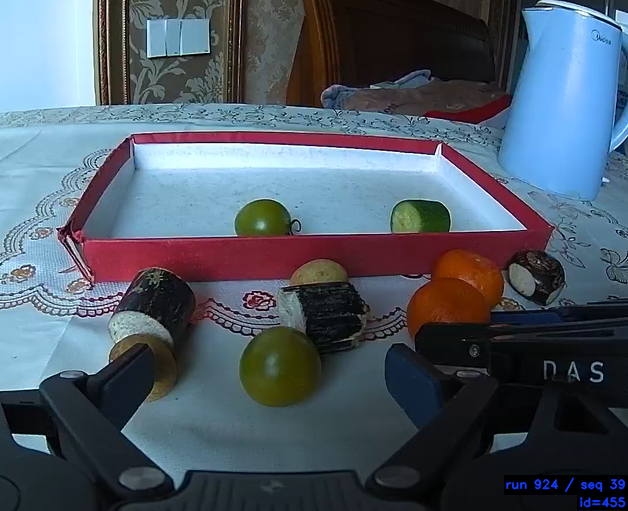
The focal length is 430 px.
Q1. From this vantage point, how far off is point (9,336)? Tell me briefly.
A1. Roughly 18.3 centimetres.

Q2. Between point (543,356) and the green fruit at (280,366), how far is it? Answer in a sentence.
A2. The distance is about 9.9 centimetres.

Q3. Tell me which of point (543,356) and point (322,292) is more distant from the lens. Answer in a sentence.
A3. I'd go with point (322,292).

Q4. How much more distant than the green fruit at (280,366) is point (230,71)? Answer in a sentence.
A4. That's about 89.8 centimetres.

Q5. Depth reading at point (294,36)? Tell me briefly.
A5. 126.0 centimetres, roughly.

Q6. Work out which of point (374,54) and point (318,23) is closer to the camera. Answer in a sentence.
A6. Point (318,23) is nearer the lens.

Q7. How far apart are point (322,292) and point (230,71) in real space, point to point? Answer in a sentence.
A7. It's about 102.5 centimetres.

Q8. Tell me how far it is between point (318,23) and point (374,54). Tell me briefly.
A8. Just about 32.0 centimetres.

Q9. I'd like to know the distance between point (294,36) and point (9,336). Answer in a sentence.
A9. I'd say 131.0 centimetres.

